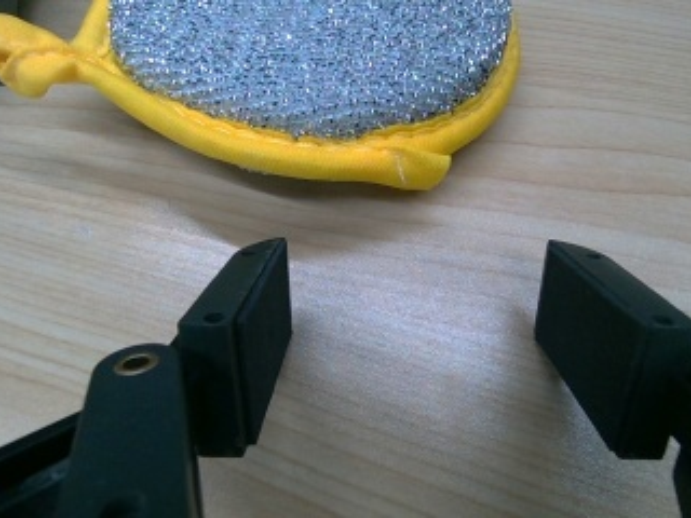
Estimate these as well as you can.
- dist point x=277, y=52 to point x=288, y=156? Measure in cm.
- 3.0 centimeters.
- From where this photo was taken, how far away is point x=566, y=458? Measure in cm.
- 9.1 centimeters.
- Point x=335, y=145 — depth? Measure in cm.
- 10.8 centimeters.
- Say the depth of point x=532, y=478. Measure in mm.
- 90 millimeters.
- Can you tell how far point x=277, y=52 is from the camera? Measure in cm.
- 11.7 centimeters.
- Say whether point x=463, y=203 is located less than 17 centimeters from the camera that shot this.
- Yep.
